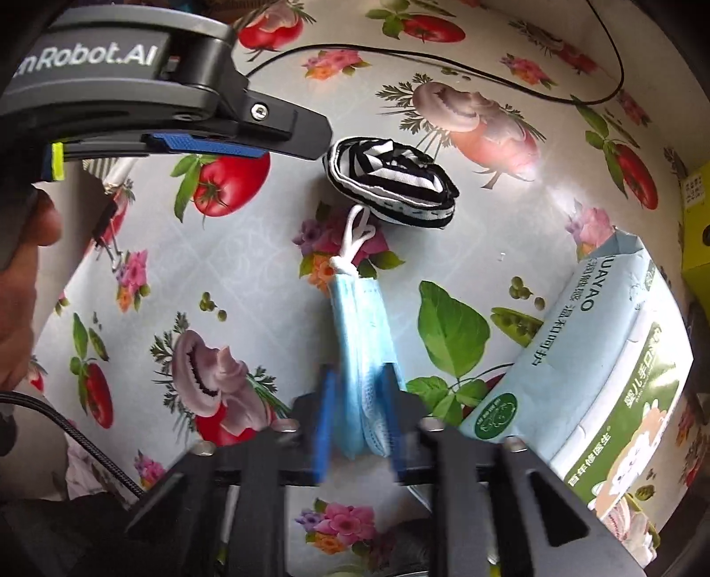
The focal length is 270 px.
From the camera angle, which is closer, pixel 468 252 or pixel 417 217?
pixel 417 217

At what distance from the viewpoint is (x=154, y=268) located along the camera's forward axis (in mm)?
171

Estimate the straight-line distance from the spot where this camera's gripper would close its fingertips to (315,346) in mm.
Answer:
30

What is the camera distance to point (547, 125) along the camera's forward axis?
140mm

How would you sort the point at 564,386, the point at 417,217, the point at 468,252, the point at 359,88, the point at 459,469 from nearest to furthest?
the point at 459,469 → the point at 564,386 → the point at 417,217 → the point at 468,252 → the point at 359,88

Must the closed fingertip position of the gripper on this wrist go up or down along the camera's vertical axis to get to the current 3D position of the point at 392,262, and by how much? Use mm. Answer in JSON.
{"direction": "up", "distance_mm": 58}

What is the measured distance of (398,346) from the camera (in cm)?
14.0

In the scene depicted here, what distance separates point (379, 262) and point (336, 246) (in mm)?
26

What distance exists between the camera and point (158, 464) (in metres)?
0.154

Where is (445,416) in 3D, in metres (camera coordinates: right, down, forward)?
(0.048, 0.061, 0.131)

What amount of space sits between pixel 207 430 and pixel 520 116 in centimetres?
32.1

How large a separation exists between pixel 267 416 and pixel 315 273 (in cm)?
8.8

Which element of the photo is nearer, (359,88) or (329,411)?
(329,411)

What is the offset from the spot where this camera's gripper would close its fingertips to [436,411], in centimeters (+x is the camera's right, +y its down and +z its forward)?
(4.2, 2.2, 0.3)

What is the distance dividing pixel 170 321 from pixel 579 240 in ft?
0.933

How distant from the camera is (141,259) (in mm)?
175

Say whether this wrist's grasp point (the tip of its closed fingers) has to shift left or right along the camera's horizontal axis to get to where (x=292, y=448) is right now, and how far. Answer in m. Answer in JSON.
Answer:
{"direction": "left", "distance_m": 0.020}

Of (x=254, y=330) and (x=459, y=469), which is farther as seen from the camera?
(x=254, y=330)

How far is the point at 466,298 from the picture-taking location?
0.137m

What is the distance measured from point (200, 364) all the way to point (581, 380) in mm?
204

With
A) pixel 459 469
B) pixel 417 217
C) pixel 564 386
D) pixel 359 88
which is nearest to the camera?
pixel 459 469

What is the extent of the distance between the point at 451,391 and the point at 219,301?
0.147 metres

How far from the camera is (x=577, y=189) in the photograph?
13.2cm

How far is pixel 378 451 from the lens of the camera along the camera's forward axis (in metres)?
0.120

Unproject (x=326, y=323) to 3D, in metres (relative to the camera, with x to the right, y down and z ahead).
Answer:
(-0.015, 0.012, 0.146)

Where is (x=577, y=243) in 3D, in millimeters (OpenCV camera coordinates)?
(142, -37, 129)

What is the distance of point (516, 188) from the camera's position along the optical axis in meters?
0.138
